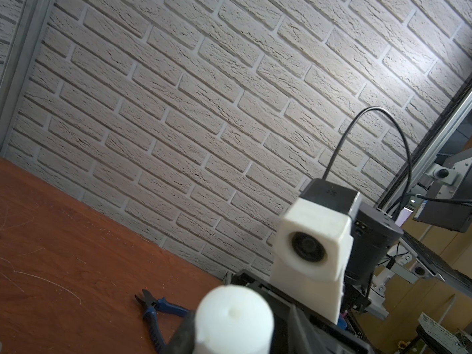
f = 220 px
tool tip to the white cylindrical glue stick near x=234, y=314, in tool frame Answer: Roughly 0.3 centimeters left, 2.3 centimeters up and 1.4 centimeters back.
